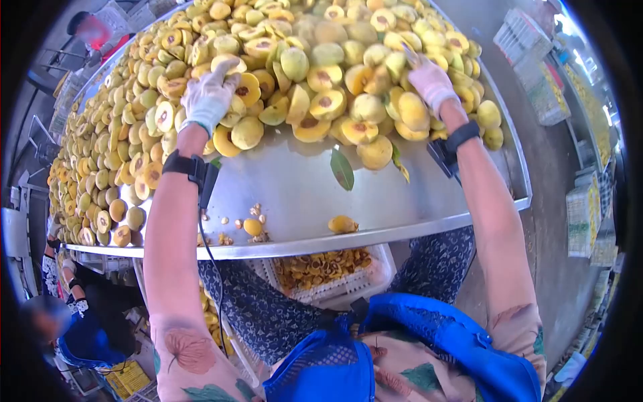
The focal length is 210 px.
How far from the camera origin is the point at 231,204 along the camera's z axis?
1.223 feet

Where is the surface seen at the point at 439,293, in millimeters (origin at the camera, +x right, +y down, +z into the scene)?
(232, 176, 303)

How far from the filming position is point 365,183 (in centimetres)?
39.3

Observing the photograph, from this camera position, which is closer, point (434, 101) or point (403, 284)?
point (434, 101)

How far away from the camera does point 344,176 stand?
36.5 centimetres

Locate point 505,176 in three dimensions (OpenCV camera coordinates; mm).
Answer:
(473, -57, 343)

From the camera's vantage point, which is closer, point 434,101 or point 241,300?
point 434,101

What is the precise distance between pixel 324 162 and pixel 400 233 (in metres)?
0.197

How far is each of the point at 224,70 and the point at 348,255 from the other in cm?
60.4

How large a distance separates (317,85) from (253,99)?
121mm

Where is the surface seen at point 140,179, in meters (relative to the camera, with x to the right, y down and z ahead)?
(-0.413, -0.047, 0.354)

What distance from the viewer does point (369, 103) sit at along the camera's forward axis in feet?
1.028

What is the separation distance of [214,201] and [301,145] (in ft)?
0.673

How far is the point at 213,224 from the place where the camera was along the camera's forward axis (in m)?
0.364

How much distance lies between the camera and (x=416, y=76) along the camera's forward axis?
0.877 ft

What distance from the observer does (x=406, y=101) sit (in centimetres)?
28.5

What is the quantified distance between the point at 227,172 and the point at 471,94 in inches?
21.43

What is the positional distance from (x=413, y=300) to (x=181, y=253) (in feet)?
0.923

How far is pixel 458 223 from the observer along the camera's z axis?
30.0 cm

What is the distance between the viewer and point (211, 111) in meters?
0.252
